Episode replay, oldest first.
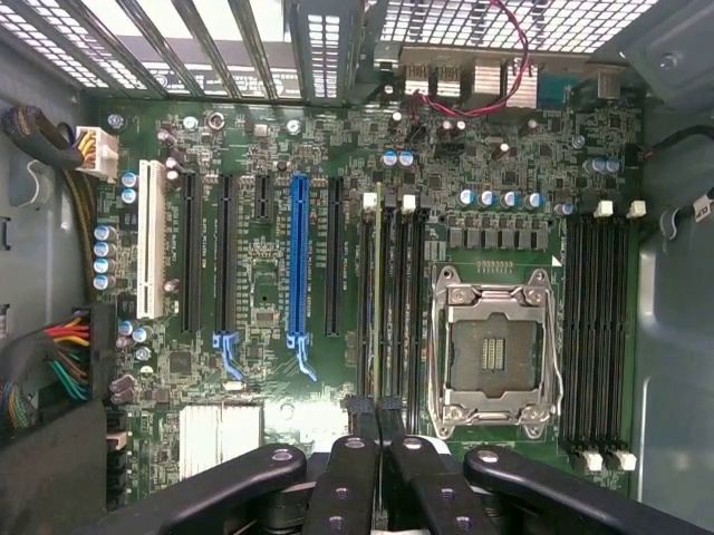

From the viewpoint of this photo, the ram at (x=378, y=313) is 25 cm away.
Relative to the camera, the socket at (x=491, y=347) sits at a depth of 26 cm.
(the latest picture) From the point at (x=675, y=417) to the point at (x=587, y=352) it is 5 cm.
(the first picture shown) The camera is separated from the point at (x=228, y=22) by 17 cm.
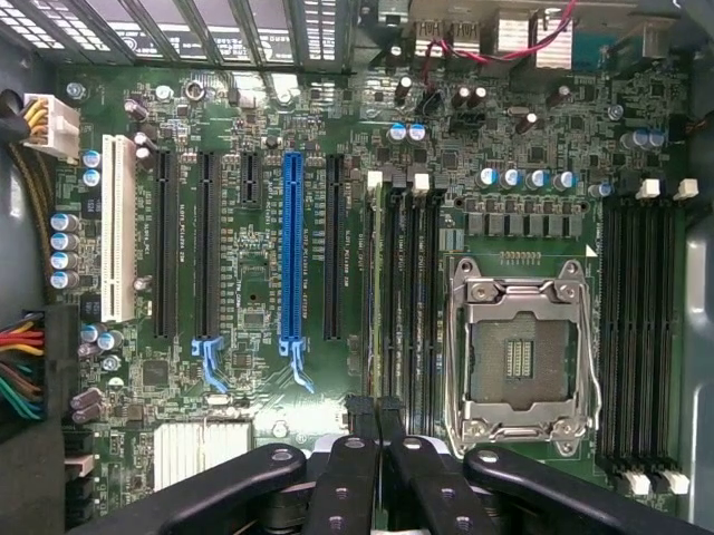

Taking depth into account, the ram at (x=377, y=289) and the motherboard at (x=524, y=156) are 10 cm apart.
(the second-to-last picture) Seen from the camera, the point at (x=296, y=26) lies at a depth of 17 cm.
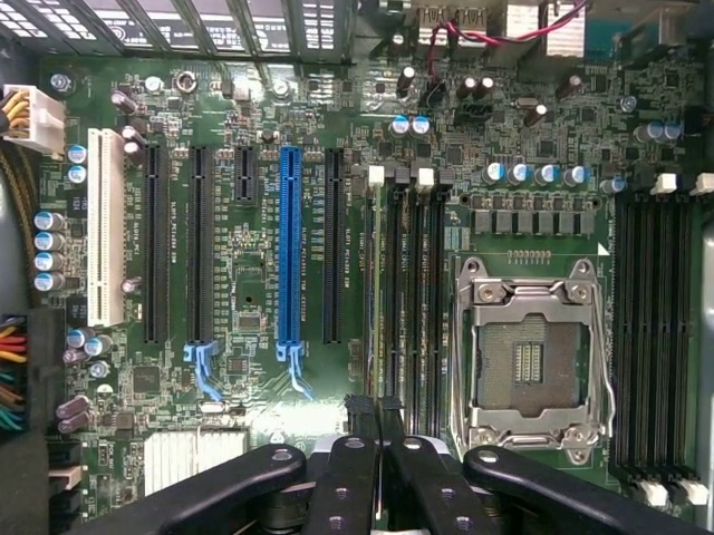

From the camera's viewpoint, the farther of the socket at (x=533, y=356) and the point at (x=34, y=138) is the socket at (x=533, y=356).
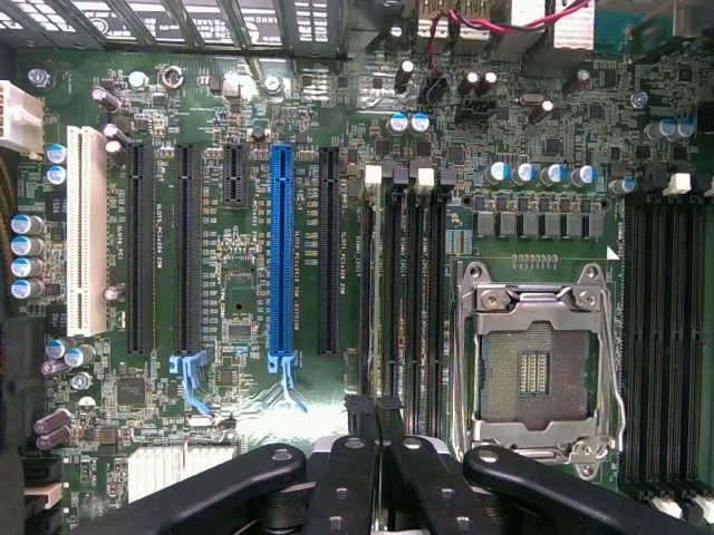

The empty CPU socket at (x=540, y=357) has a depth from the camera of 20 cm.
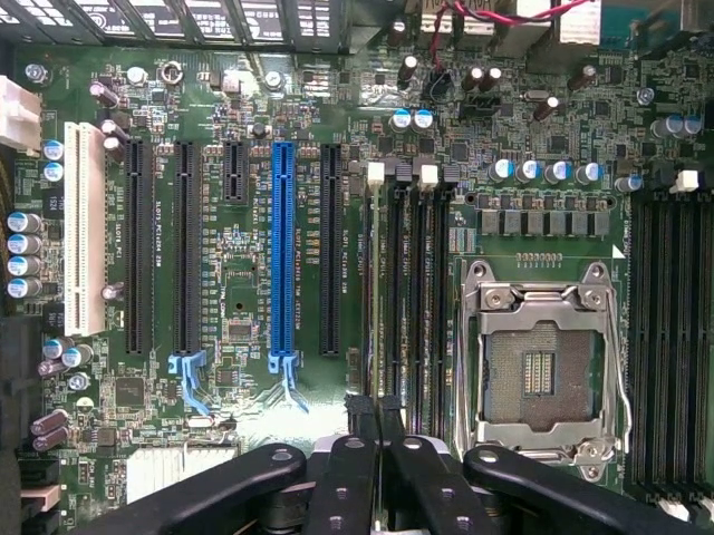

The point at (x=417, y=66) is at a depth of 20 cm.
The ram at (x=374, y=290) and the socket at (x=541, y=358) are 8 cm apart.
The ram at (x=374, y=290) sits 19 cm from the camera.
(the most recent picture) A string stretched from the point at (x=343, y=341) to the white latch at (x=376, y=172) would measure 8 cm.
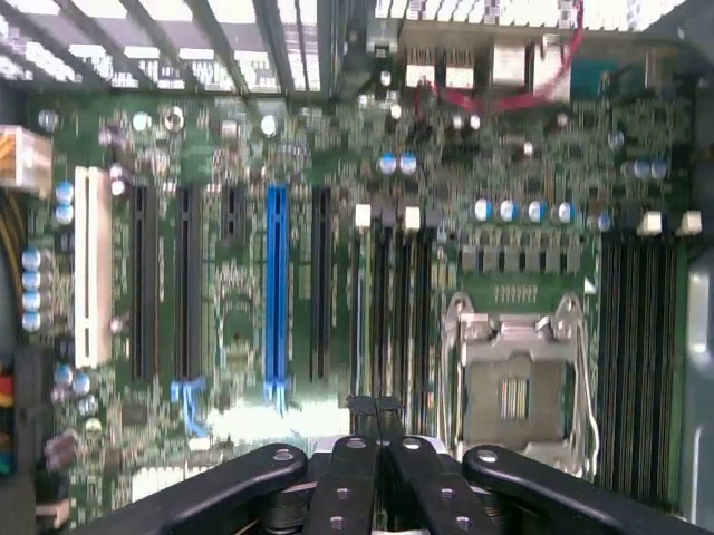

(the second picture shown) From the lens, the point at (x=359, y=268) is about 22 cm away.
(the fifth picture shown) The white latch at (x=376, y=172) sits 18 cm from the camera.
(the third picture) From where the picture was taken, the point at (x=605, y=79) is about 22 cm away.
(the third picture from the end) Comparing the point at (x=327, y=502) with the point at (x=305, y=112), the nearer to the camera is the point at (x=327, y=502).
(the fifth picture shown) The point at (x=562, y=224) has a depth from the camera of 20 cm.
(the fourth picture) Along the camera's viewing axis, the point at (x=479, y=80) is 19 cm out.
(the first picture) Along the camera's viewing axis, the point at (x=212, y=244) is 25 cm out.
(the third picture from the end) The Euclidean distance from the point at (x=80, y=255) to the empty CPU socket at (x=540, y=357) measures 21 cm.
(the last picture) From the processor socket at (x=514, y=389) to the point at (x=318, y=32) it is 18 cm.
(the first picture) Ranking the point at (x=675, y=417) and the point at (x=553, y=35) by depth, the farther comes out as the point at (x=675, y=417).
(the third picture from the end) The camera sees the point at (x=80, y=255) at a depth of 18 cm.
